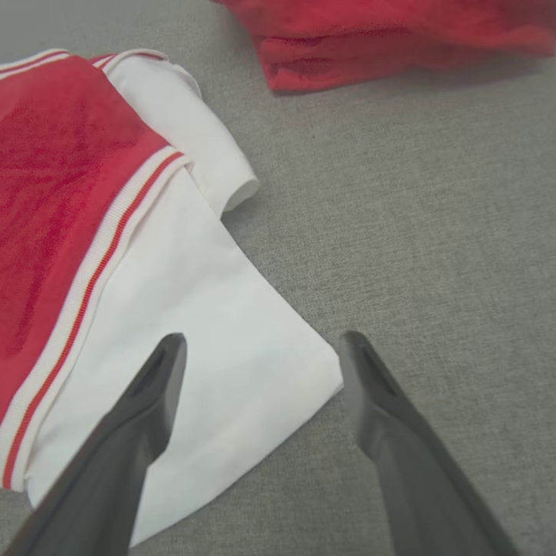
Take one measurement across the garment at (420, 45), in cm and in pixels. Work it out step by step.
Actual size ~ 14.4 cm
Edge pixels: (255, 45), (554, 45)
Apparent size = 554 - 255 = 299 px
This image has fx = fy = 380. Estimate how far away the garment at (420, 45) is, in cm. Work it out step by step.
Distance from the camera = focal length * actual size / apparent size = 380 * 14.4 / 299 = 18.3 cm
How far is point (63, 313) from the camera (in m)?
0.161
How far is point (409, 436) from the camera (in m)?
0.074
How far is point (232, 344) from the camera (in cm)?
15.1
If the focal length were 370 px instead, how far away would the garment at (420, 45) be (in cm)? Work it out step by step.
Distance from the camera = focal length * actual size / apparent size = 370 * 14.4 / 299 = 17.8 cm
